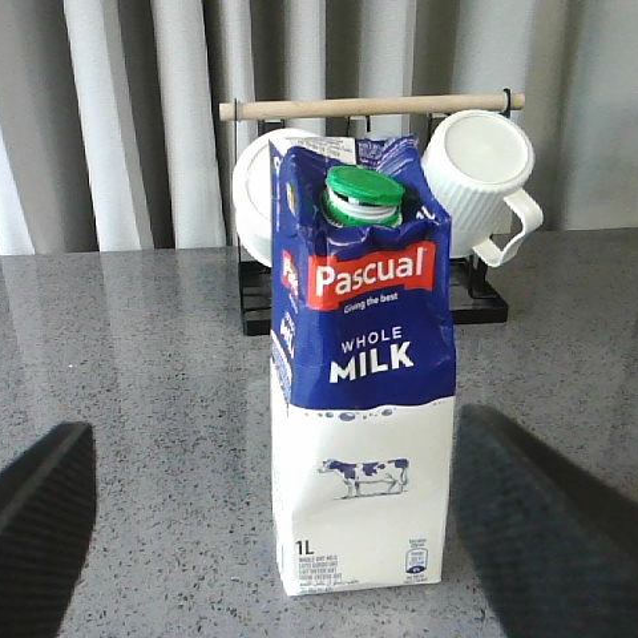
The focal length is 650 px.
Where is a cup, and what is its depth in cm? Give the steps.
Position in the image: (479, 156)
Opposite edges: (463, 112), (509, 258)
Apparent size = √((509 - 463)² + (258 - 112)²) = 153 px
Actual size ≈ 11.6 cm
Distance from the camera = focal length · actual size / apparent size = 650 · 11.6 / 153 = 49.3 cm
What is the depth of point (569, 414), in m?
0.434
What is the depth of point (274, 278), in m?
0.290
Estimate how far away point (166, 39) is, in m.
0.635
